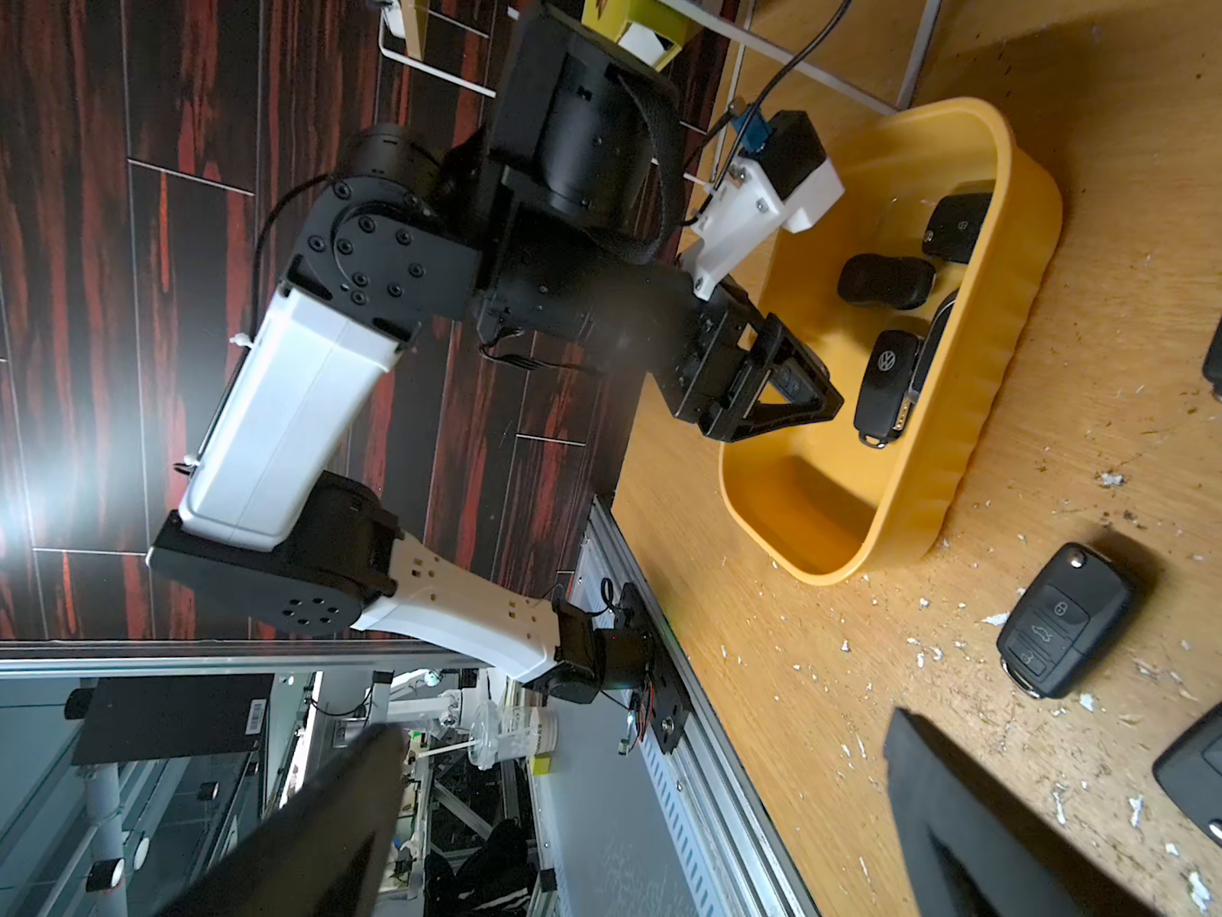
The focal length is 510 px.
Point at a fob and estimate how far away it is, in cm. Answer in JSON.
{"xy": [1068, 616], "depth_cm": 21.8}
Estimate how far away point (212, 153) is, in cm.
56.0
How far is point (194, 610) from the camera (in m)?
0.73
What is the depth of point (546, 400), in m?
0.79
